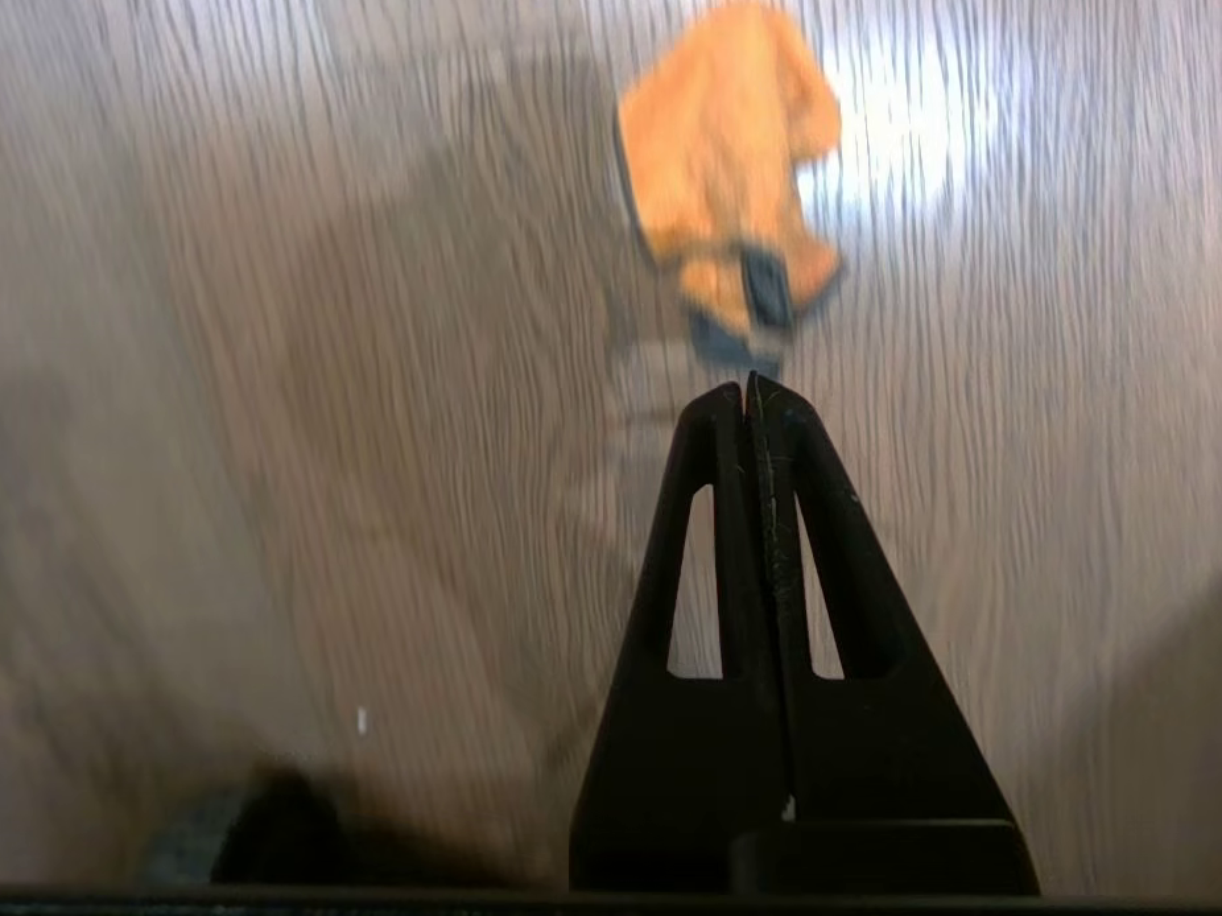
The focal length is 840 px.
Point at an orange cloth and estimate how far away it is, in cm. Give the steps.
Pixel: (730, 112)
Endpoints: (679, 41), (805, 305)
Size in pixels = √((805 - 679)² + (305 - 41)²) = 293 px
Real size ≈ 13.9 cm
Depth = focal length · real size / size in pixels = 840 · 13.9 / 293 = 39.8 cm
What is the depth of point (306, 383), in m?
0.468
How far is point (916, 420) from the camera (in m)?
0.460
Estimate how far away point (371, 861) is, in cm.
58.2
